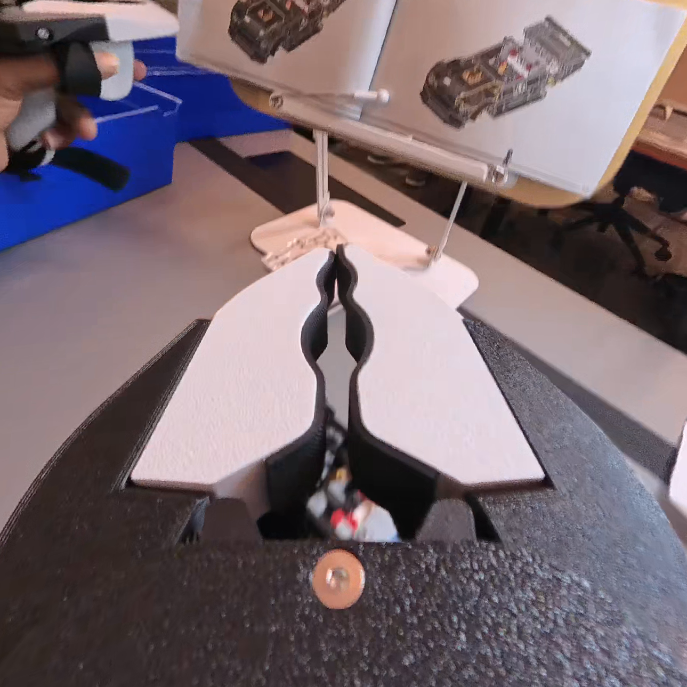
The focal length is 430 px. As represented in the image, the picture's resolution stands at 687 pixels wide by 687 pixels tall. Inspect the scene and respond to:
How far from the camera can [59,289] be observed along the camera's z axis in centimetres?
35.8

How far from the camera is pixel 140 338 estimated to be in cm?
33.8

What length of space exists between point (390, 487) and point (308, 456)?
0.047 feet

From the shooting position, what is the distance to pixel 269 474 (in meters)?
0.071

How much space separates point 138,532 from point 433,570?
39 millimetres

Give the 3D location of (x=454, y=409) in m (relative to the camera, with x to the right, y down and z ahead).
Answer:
(0.019, 0.011, 0.078)

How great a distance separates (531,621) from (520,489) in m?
0.019

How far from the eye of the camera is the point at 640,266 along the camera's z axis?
1971mm

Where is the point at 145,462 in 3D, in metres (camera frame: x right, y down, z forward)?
(-0.031, 0.018, 0.069)

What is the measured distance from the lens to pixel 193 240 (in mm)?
440

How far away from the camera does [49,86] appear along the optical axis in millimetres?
241

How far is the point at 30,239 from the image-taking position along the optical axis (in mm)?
389

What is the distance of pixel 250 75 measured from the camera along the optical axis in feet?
1.101

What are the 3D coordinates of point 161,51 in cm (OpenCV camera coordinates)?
(-31.3, -49.9, 65.9)

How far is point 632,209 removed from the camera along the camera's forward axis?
2.672 metres

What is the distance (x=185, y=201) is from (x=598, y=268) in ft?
6.803

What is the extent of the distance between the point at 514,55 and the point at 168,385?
12.56 inches
